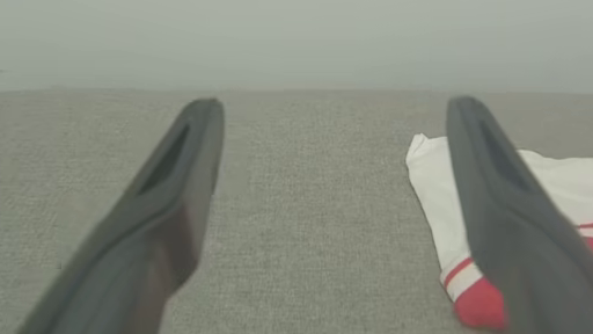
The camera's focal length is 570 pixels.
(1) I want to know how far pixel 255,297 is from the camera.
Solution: 29.6 centimeters.
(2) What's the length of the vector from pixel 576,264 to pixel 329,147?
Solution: 34.1 centimeters.
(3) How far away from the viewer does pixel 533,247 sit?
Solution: 7.2 centimeters.
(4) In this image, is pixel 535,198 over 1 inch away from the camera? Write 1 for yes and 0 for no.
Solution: 1
